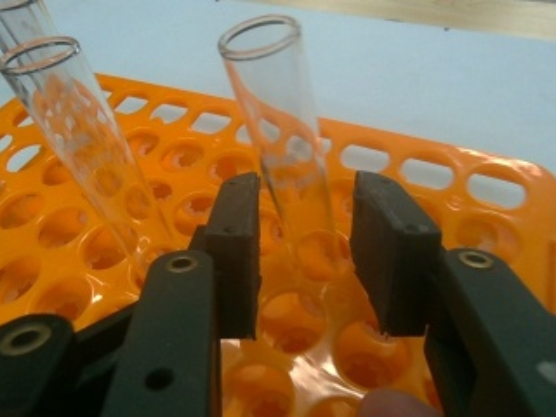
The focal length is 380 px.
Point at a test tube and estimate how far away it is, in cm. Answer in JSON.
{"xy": [52, 82], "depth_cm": 7.1}
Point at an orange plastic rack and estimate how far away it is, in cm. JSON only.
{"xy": [18, 258], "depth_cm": 12.7}
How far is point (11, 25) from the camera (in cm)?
9.4
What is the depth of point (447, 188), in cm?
12.7
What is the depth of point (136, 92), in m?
0.18
